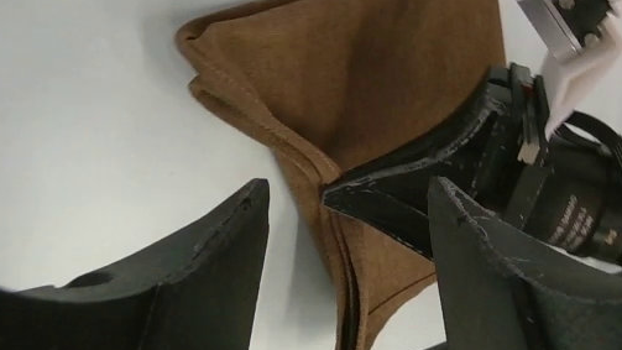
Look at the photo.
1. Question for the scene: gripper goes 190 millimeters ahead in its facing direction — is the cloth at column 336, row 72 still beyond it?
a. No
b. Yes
a
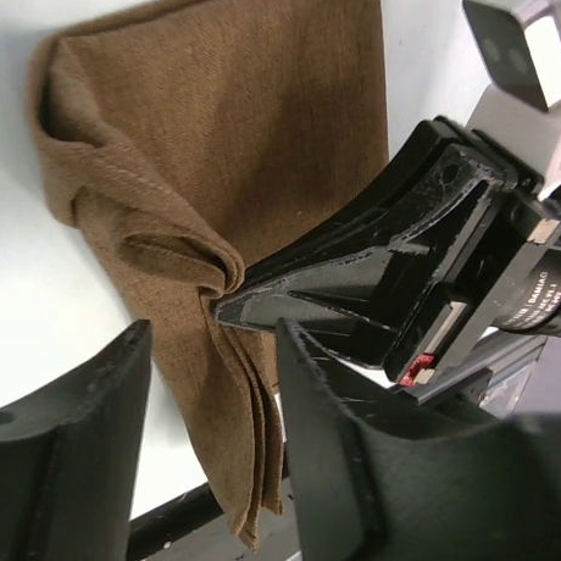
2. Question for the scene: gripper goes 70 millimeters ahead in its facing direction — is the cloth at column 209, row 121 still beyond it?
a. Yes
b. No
a
